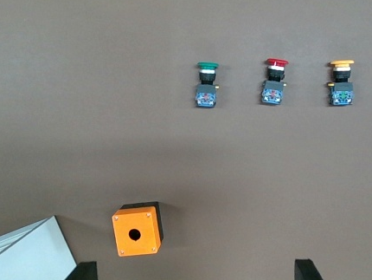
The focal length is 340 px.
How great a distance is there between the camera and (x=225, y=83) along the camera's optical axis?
0.613m

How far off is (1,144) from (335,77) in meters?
0.646

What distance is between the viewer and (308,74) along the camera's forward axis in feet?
1.943

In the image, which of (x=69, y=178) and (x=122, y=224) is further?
(x=69, y=178)

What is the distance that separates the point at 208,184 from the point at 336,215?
0.255 metres

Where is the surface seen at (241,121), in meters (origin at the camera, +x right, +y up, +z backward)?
(0.103, 0.034, -0.619)

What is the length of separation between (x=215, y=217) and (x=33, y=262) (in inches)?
12.81

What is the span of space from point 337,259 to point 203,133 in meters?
0.364

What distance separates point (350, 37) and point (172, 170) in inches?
16.10

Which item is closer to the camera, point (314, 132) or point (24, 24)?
point (314, 132)

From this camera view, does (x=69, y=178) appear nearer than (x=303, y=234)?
No

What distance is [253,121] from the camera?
616 mm

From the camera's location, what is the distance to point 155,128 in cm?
64.2

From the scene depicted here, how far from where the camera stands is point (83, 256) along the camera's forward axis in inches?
27.45

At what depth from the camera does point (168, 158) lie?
64.7 cm

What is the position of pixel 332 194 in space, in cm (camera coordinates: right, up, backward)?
(28.0, -10.4, -61.5)

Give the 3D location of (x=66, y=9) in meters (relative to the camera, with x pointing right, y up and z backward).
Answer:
(-0.215, 0.238, -0.633)

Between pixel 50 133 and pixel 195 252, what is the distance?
0.367 metres

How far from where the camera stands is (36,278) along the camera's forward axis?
0.574 meters

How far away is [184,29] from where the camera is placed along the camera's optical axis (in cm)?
61.0

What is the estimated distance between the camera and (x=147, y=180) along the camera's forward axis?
0.658 metres
